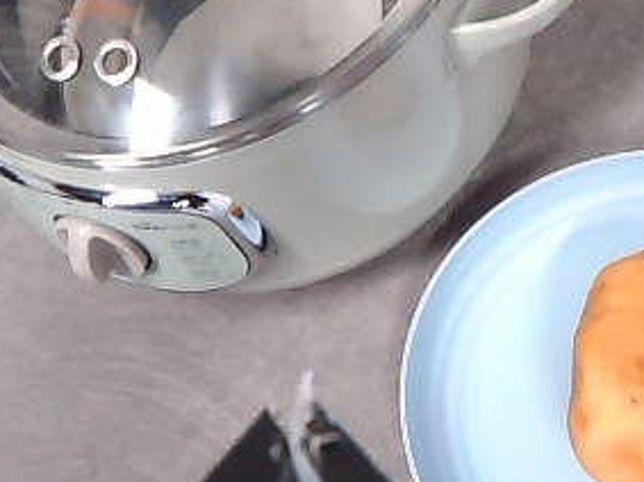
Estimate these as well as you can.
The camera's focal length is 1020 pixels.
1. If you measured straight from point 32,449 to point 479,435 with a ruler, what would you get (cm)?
Close to 20.1cm.
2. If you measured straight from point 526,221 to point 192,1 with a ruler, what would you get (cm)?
Close to 20.7cm.
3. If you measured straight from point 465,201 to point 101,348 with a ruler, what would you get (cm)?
Close to 18.1cm.
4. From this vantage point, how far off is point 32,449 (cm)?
I'd estimate 46.2cm.
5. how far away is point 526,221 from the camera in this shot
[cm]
Close to 42.7cm.
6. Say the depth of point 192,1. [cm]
About 51.5cm from the camera.
